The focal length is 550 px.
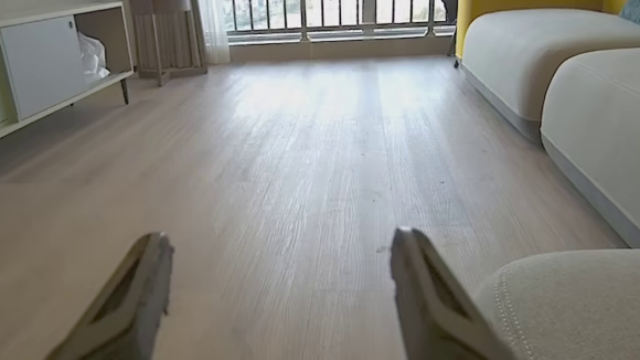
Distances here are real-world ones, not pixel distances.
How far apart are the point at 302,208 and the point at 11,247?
2.416 feet

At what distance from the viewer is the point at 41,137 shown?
2167 mm

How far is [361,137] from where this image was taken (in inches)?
78.05

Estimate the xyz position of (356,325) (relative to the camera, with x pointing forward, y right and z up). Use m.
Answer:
(1.004, 0.065, -0.260)

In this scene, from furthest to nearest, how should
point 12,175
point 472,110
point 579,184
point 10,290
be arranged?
point 472,110
point 12,175
point 579,184
point 10,290

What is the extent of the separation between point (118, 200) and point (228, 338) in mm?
746

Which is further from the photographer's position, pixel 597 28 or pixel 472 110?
pixel 472 110

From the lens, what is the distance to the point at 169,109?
2.488 m

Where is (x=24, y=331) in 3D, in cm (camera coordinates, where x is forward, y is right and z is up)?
(100.2, -55.7, -28.8)

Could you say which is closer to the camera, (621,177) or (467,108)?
(621,177)

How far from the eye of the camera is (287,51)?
11.817 feet

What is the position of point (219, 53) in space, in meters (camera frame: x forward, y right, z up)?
(3.487, -0.654, 0.817)

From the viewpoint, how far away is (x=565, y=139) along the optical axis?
57.25 inches

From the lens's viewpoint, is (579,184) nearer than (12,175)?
Yes

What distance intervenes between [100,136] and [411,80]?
1.532 metres

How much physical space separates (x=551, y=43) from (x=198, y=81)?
6.383 feet

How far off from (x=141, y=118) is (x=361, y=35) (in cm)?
176.3

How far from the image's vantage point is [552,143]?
155.9 cm

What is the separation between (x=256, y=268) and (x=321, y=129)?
3.317 ft

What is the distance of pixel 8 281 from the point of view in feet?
3.836

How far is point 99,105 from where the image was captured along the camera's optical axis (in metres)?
2.638

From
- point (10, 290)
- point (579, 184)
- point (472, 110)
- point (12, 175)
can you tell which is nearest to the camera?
point (10, 290)

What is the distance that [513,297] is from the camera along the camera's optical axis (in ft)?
1.611
